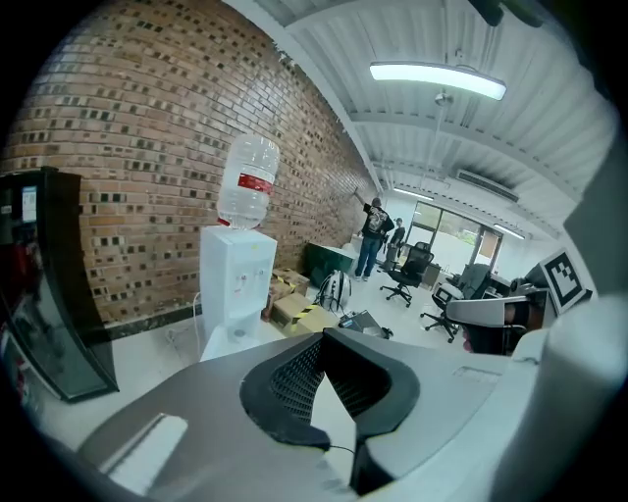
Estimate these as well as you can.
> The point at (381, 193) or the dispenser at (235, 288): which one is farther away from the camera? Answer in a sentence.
I'd go with the point at (381, 193).
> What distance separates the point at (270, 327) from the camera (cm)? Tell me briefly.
About 116 cm.
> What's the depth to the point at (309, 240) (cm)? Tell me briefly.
Maybe 211 cm.
